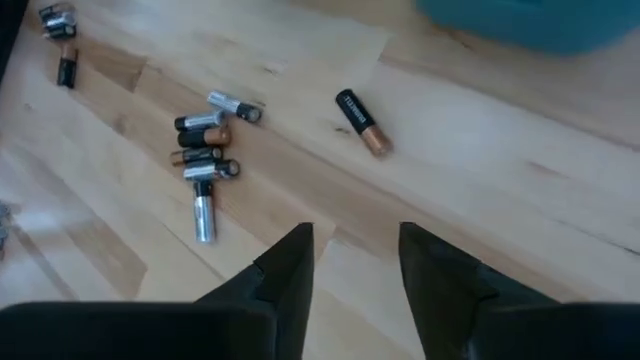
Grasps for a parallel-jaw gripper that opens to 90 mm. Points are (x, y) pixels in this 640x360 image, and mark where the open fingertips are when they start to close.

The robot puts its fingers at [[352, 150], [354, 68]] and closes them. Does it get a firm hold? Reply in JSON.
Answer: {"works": false, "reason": "slips"}

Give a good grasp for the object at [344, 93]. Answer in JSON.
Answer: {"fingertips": [[343, 140], [386, 106]]}

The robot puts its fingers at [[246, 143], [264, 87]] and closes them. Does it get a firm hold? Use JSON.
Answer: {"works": true}

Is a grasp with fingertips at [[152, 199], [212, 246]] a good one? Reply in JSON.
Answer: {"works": false, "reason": "slips"}

